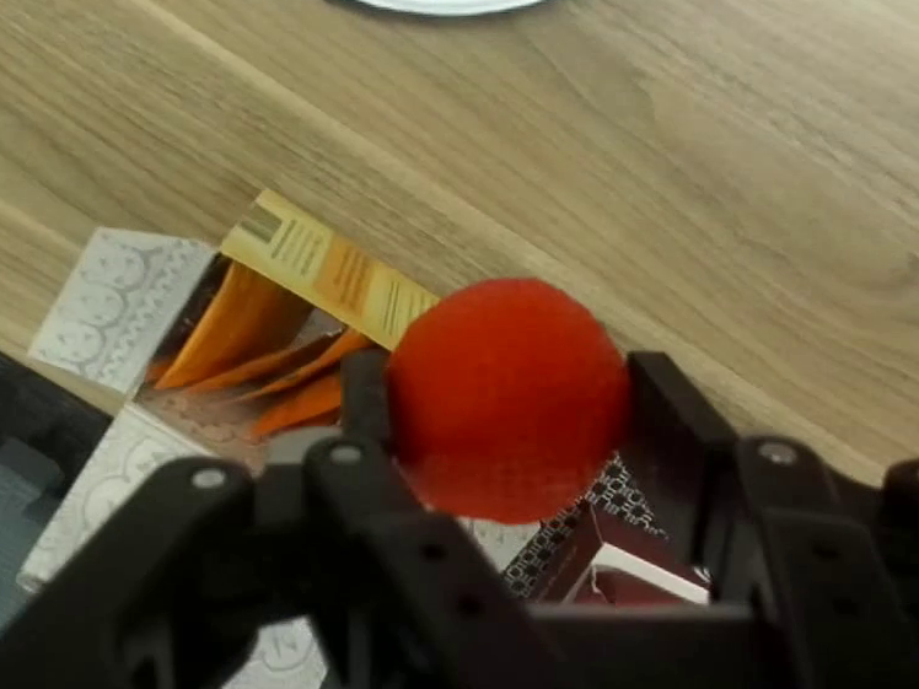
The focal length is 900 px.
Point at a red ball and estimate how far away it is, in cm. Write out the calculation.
Position in the image: (506, 407)
Edges: (501, 279), (520, 525)
Size in pixels = sqrt((520 - 501)^2 + (525 - 279)^2) = 247 px
Actual size ≈ 4.4 cm
Distance = focal length * actual size / size in pixels = 900 * 4.4 / 247 = 16.0 cm
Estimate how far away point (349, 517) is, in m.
0.11
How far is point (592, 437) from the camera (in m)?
0.15
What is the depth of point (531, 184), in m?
0.36
